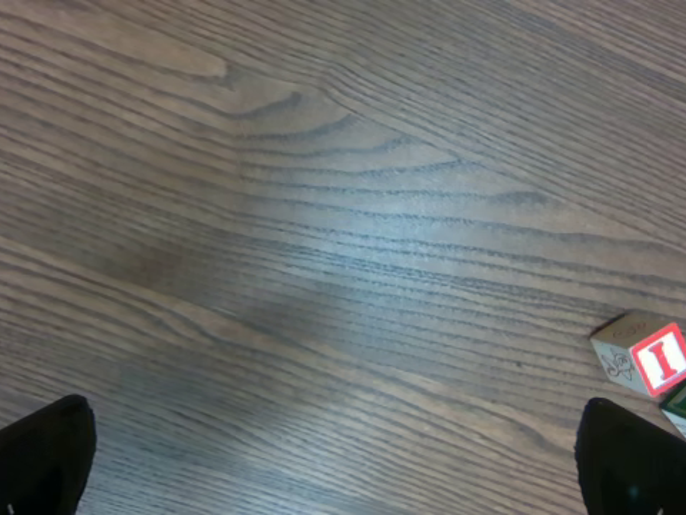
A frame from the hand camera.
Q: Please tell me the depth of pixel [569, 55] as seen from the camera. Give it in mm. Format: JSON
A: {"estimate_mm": 264}
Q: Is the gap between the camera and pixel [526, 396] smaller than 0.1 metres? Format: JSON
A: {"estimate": false}
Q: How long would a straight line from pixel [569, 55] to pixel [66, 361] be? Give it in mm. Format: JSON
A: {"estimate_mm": 316}
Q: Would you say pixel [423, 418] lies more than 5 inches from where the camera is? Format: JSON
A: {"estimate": true}
